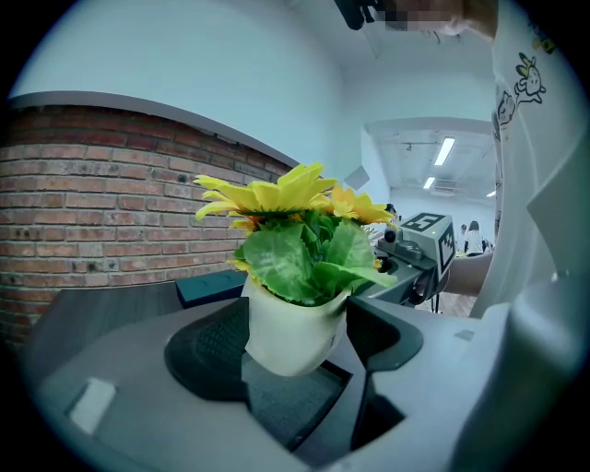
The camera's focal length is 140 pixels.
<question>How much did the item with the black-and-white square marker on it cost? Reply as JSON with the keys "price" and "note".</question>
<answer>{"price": null, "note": "The price can't be told from the photo."}</answer>
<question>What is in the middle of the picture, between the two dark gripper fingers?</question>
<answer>It is a small potted plant with yellow flowers.</answer>
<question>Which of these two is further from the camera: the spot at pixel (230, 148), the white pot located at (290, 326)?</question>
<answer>the spot at pixel (230, 148)</answer>
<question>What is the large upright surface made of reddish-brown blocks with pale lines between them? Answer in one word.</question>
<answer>Wall</answer>
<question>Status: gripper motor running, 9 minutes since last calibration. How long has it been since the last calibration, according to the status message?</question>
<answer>9 minutes</answer>
